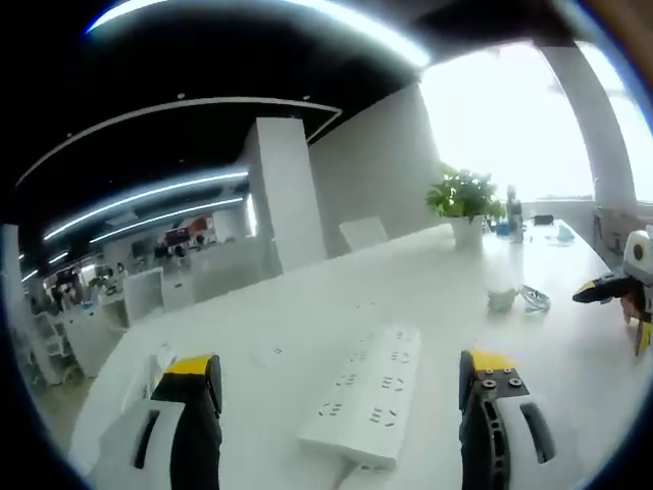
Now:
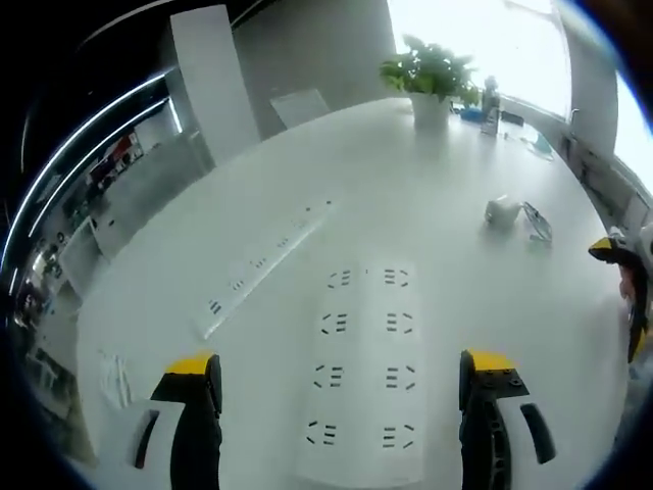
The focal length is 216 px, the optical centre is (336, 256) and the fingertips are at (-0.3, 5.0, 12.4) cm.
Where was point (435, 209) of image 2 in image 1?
[452, 305]
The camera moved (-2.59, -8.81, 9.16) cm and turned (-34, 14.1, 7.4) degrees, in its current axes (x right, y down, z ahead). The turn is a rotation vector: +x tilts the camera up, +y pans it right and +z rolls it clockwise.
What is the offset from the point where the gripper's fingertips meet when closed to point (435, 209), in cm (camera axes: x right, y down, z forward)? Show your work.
In image 1: (452, 305)
Lens distortion: too large to triangulate
Depth ≈ 28.8 cm
Right of the camera ≈ 14.5 cm
Down from the camera ≈ -6.9 cm
From the fingertips = (right, down, depth) − fingertips = (14.5, -6.9, 28.8) − (-0.3, 5.0, 12.4) = (14.8, -11.9, 16.4) cm
Would the fingertips close on that exact spot? no
